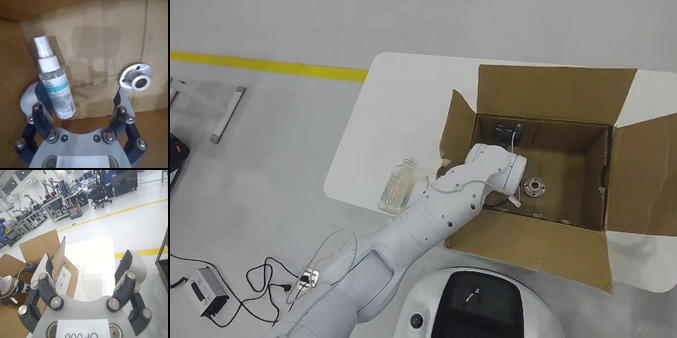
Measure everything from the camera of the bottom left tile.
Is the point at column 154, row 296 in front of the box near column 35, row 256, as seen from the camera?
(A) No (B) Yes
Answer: (A)
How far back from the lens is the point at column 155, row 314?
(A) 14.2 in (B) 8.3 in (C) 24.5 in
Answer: (C)
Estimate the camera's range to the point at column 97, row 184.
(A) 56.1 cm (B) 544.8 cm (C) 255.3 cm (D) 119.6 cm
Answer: (C)
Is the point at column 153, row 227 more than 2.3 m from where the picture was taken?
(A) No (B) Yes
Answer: (A)
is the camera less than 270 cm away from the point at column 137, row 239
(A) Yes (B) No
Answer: (A)
